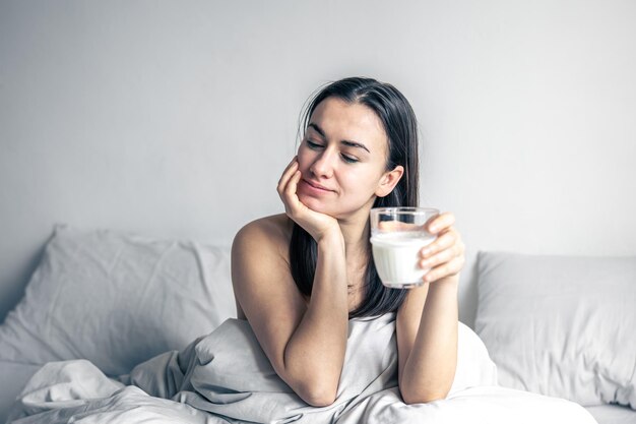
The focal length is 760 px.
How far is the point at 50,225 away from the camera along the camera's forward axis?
303cm

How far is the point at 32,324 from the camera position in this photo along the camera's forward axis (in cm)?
271

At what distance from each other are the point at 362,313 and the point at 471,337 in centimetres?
28

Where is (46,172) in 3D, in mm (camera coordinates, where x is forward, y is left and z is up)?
(3002, 1079, 157)

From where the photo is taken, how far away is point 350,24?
8.63ft

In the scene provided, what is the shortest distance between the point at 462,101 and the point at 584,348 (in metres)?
0.90

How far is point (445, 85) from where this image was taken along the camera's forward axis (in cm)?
257

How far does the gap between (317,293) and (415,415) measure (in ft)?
1.21

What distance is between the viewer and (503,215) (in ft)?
8.44

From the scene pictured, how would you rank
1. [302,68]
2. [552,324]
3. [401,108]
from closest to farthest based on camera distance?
[401,108] < [552,324] < [302,68]

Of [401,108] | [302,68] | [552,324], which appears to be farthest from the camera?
[302,68]

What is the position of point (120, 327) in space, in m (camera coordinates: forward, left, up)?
(2.61, 0.68, -0.40)

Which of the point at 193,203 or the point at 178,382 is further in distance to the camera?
the point at 193,203

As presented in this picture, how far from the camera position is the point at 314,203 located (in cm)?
172

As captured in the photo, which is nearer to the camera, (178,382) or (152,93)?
(178,382)

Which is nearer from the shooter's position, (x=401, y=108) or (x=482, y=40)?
(x=401, y=108)

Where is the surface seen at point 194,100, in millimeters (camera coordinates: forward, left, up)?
(2811, 459, 415)

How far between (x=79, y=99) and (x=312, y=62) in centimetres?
94

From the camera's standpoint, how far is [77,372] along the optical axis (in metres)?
2.01

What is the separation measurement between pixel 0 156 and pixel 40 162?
0.57 feet

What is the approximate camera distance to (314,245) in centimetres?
190

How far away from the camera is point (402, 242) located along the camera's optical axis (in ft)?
4.35

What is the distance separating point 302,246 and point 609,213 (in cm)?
117
